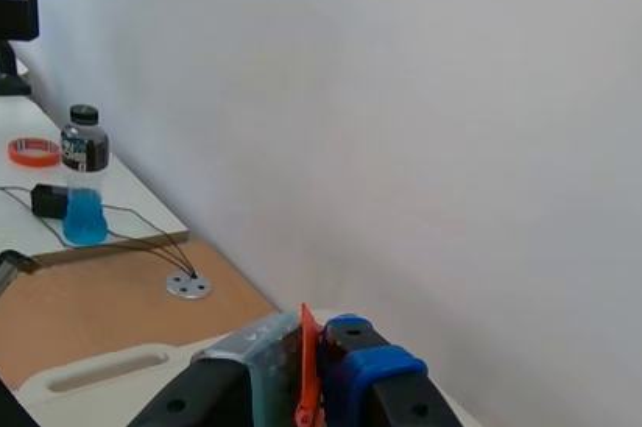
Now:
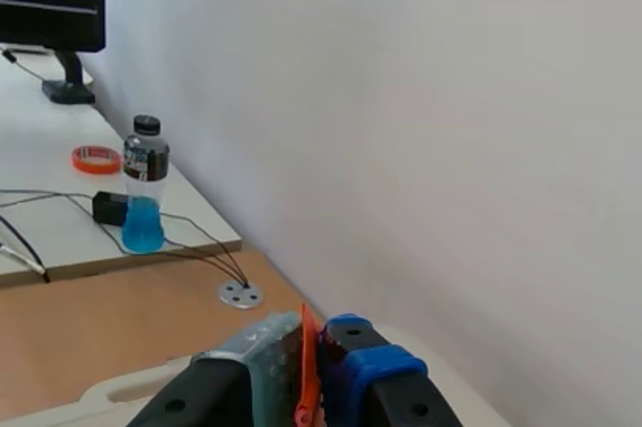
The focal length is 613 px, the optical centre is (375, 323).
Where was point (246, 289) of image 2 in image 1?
[194, 279]
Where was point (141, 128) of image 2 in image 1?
[78, 118]
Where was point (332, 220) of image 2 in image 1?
[278, 207]
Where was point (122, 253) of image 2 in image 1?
[64, 246]
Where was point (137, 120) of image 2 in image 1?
[74, 110]
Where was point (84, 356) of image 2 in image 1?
[27, 351]
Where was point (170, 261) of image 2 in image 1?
[115, 253]
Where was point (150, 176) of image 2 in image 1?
[89, 167]
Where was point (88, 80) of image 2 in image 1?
[22, 70]
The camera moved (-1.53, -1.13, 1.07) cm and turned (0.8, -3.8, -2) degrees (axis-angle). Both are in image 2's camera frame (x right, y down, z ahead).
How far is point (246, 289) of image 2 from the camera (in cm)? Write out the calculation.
In image 1: (194, 279)
Lens distortion: small
With the camera's turn undone = (194, 279) rotated by (-0.8, 3.8, 2) degrees = (239, 283)
Disparity in x = 239 - 246 = -7 px, too small to triangulate
Estimated depth ≈ 103.0 cm
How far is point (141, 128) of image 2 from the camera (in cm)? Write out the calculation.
In image 1: (78, 118)
Lens distortion: small
With the camera's turn undone = (78, 118) rotated by (-0.8, 3.8, 2) degrees = (135, 124)
Disparity in x = 135 - 141 = -6 px, too small to triangulate
Estimated depth ≈ 91.6 cm
